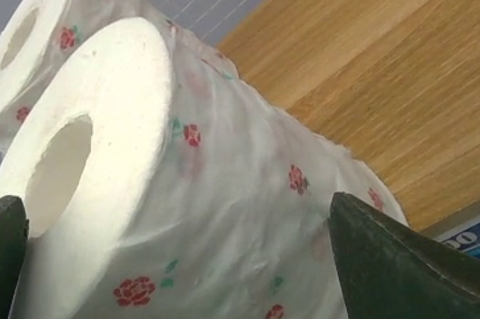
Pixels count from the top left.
Relative to the jaws, the side-to-side position of the white roll at pixel (x=181, y=285) is 0.002 metres to the right.
The depth at the white roll at pixel (x=181, y=285) is 0.120 metres.
